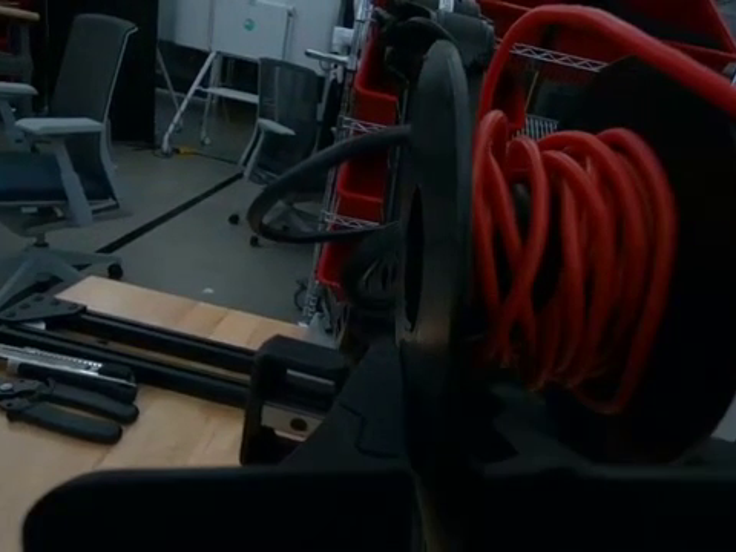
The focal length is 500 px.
**Question:** Which is nearer to the camera, would you say: point x=97, y=322 or point x=6, y=385?
**Answer:** point x=6, y=385

**Question:** Camera-to-point x=571, y=209 range?
**Answer:** 8 cm

**Question:** how far past point x=37, y=247 is point x=298, y=290, depth-wise
**Answer:** 54 cm

**Question:** What is the depth value of point x=200, y=82?
**Answer:** 453 cm

**Question:** How far is point x=207, y=278 from me, looking through this camera?
**Answer:** 238 cm

**Question:** Can you estimate how far point x=207, y=278 is from point x=6, y=385?
**Answer:** 201 cm

**Question:** What's the straight distance from point x=97, y=322 over to point x=571, y=209?
**Answer:** 55 cm

**Question:** Calculate the distance from point x=200, y=82 to point x=37, y=247.
**Answer:** 312 cm

